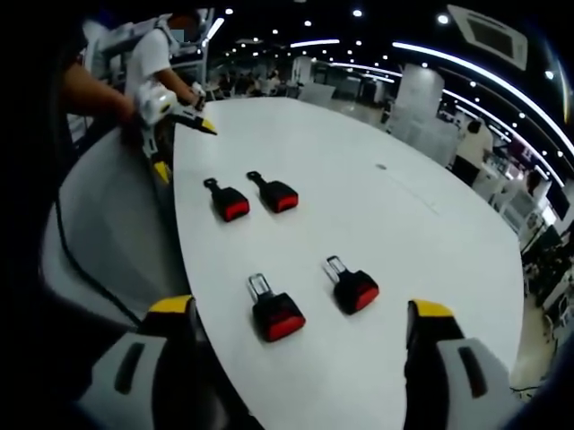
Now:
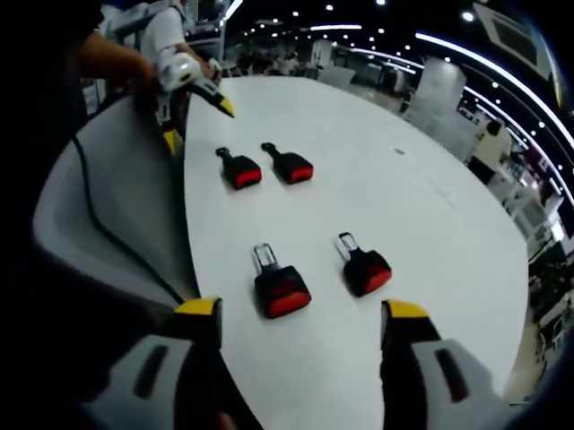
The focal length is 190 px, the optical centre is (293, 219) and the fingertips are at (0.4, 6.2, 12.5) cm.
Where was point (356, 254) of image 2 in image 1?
[344, 276]
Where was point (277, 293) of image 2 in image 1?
[274, 319]
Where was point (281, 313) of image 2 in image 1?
[279, 336]
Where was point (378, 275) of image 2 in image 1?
[367, 293]
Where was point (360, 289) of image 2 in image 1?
[351, 308]
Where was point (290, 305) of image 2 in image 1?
[286, 328]
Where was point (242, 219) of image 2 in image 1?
[234, 250]
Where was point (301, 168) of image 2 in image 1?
[287, 197]
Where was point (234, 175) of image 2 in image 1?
[223, 207]
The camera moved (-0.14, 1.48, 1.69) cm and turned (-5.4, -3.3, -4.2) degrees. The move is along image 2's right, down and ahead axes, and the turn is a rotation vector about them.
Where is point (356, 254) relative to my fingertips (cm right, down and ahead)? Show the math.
Same point in image 1: (344, 276)
Lens distortion: small
Corrected for the turn = (344, 276) rotated by (5.4, 3.3, 4.2) degrees = (351, 262)
Shift in y = 262 - 254 = 8 px, too small to triangulate
Estimated depth ≈ 22.5 cm
Right of the camera ≈ 7.8 cm
Down from the camera ≈ 4.4 cm
Offset = (right, down, depth) - fingertips = (7.8, 4.4, 22.5) - (0.4, 6.2, 12.5) = (7.4, -1.8, 10.0) cm
Would the fingertips close on that exact spot? no
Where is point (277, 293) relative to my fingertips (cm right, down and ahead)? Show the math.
Same point in image 1: (274, 319)
Lens distortion: small
Corrected for the turn = (274, 319) rotated by (5.4, 3.3, 4.2) degrees = (279, 296)
Shift in y = 296 - 293 = 3 px, too small to triangulate
Estimated depth ≈ 17.3 cm
Right of the camera ≈ -1.5 cm
Down from the camera ≈ 7.2 cm
Offset = (right, down, depth) - fingertips = (-1.5, 7.2, 17.3) - (0.4, 6.2, 12.5) = (-1.9, 1.0, 4.8) cm
Would the fingertips close on that exact spot? no
